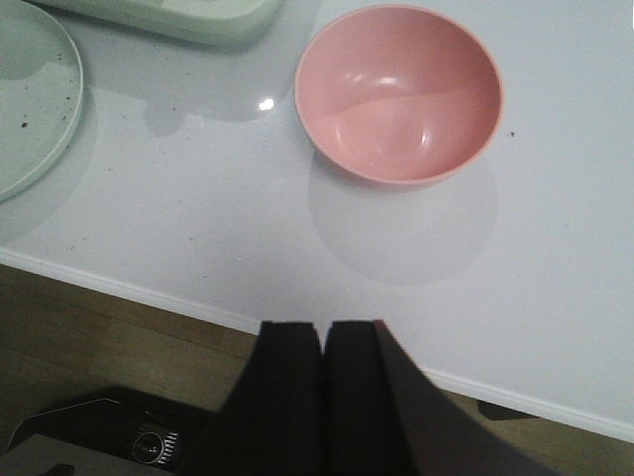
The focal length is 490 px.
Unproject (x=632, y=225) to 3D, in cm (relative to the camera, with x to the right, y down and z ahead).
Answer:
(22.3, -0.1, 34.5)

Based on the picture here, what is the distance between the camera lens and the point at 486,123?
1.046 ft

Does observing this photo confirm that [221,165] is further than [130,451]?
No

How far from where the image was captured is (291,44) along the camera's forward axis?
1.305 feet

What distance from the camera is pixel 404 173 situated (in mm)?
346

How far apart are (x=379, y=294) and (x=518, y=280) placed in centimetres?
9.4

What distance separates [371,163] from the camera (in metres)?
0.350

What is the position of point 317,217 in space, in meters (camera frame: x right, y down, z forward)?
(0.002, -0.006, 0.348)

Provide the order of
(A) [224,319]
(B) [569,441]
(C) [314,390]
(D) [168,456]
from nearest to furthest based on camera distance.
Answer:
(C) [314,390]
(A) [224,319]
(D) [168,456]
(B) [569,441]

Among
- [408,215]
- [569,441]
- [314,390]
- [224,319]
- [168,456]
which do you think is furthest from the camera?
[569,441]

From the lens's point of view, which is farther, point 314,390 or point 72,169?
point 72,169

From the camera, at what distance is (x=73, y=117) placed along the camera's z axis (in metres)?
0.349

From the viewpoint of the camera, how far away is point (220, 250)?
33.9 centimetres

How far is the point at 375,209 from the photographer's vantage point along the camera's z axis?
350 mm

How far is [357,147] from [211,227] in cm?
12.0

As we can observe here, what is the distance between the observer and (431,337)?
0.319m

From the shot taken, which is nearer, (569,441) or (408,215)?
(408,215)

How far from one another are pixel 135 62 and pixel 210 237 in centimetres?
16.0

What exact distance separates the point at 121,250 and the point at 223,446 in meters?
0.293

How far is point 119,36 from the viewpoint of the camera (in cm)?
39.7

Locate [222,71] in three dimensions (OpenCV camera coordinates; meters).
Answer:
(-0.073, -0.122, 0.388)

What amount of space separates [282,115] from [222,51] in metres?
0.077

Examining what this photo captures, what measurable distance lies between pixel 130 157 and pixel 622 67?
15.33 inches
